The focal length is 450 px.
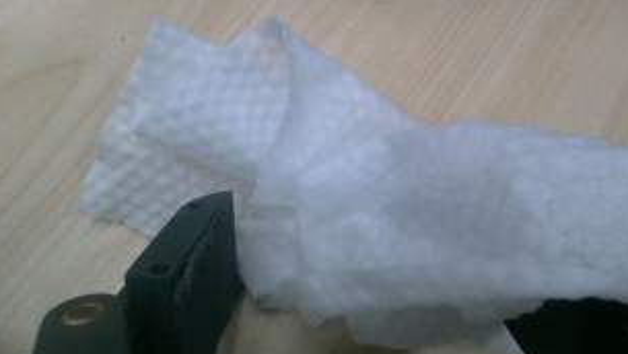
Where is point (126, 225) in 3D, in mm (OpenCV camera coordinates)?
(-46, 12, 108)

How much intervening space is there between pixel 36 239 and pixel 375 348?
85 millimetres

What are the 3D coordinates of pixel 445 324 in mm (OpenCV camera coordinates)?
(27, 30, 90)

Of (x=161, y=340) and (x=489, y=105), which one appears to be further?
(x=489, y=105)

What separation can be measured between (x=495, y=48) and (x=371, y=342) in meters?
0.10

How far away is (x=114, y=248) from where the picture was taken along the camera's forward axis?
10.6 centimetres

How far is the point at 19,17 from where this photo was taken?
0.12 meters

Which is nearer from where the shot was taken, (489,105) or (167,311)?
(167,311)

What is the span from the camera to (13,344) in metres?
0.10

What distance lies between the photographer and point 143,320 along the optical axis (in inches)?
2.43

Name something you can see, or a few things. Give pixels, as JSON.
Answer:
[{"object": "wipe", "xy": [416, 217]}]

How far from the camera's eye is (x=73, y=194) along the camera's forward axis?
4.31 inches

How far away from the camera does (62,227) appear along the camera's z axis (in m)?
0.11

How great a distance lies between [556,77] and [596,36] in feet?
0.08

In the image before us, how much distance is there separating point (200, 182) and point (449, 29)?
89mm

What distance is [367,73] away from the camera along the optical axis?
0.426 ft

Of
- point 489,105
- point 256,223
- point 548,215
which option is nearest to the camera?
point 548,215

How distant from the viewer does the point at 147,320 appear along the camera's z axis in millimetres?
62
